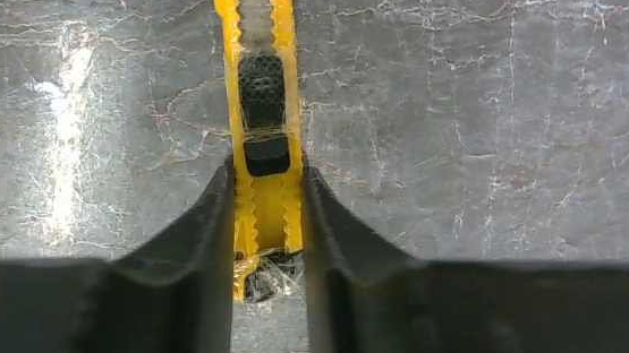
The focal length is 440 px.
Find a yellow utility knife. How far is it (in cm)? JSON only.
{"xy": [254, 9], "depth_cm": 12.7}
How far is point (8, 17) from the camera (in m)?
0.138
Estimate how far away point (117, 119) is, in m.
0.147
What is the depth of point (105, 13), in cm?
14.1
